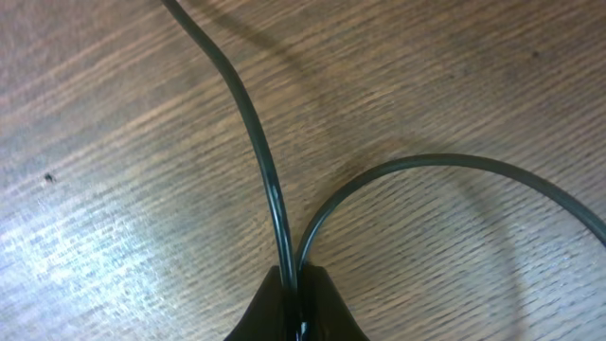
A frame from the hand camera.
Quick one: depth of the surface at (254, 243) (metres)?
0.100 m
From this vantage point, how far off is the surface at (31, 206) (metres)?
0.099 m
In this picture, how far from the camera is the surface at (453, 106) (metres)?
0.099 m
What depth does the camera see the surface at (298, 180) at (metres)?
0.099 m
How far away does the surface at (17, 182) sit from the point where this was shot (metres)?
0.098 m
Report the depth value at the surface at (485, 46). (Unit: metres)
0.099 m
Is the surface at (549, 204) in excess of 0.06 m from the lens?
yes
